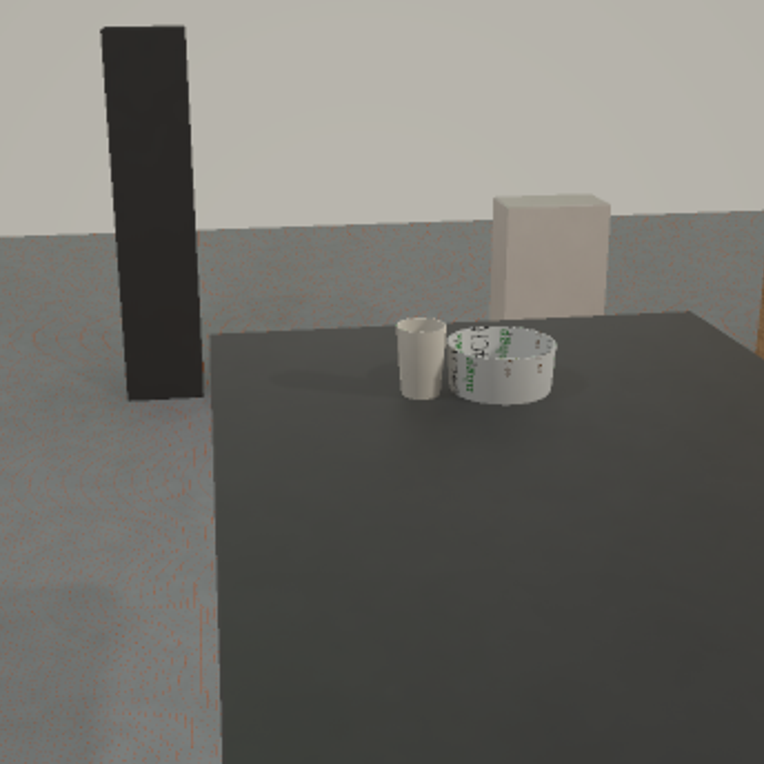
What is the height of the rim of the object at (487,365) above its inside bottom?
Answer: About 4.4 centimetres.
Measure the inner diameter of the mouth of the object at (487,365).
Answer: About 10.5 centimetres.
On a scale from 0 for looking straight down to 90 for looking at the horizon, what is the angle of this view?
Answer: About 70 deg.
